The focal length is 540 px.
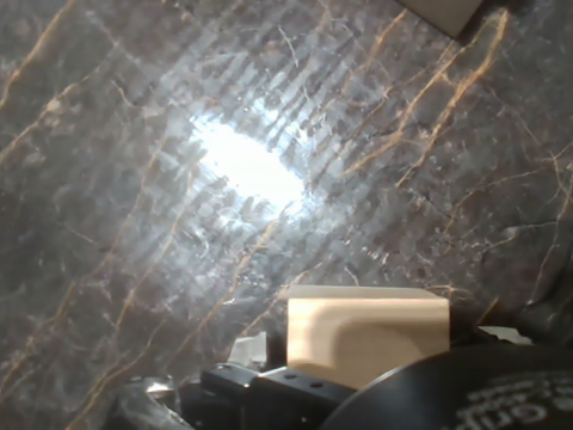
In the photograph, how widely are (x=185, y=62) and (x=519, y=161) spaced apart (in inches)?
6.69

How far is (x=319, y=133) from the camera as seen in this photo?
0.872 feet

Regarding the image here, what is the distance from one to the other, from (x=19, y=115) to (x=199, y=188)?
9.7 cm

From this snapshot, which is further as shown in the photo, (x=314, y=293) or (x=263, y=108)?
(x=263, y=108)

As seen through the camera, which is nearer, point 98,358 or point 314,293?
point 314,293

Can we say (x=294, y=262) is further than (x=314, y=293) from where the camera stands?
Yes

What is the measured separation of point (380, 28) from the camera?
0.27 metres

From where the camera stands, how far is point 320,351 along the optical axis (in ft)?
0.67

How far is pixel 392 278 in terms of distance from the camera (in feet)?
0.86

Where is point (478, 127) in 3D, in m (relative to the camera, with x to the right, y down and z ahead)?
(0.093, -0.043, 0.265)

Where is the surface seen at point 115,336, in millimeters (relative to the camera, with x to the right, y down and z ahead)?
(-83, 59, 261)

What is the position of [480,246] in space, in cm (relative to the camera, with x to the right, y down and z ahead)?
(9.3, 1.5, 26.2)

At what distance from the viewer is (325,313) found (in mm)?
203

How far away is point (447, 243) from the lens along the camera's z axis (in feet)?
0.86

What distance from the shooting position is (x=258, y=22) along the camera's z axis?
26.9cm

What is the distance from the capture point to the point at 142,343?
0.26 meters

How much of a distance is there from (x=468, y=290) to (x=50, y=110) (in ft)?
0.73

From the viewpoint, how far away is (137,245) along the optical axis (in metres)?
0.26

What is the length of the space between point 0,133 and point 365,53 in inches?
7.28

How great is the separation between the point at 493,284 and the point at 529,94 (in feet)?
0.31

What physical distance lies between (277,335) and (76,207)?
11.7 cm
